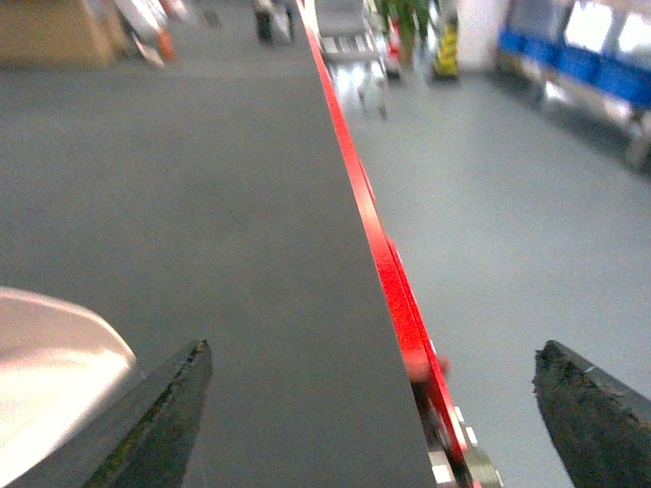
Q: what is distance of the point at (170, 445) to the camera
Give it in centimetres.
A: approximately 8.0 centimeters
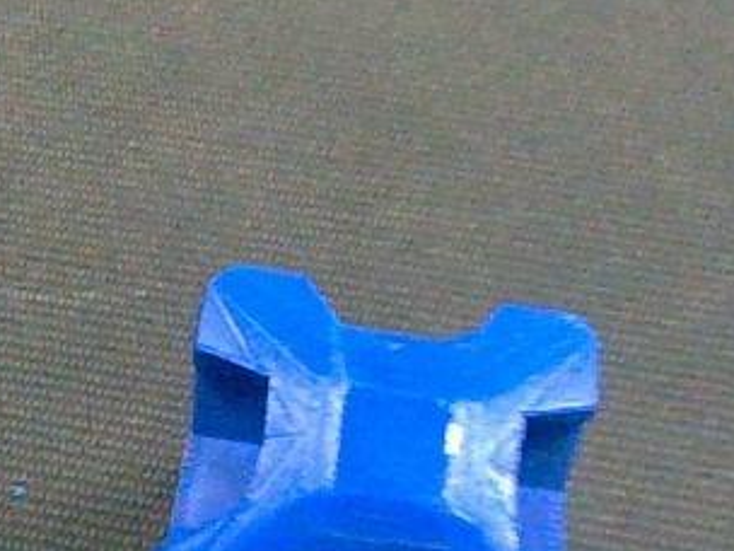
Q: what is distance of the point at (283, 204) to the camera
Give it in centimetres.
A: approximately 20.3 centimeters
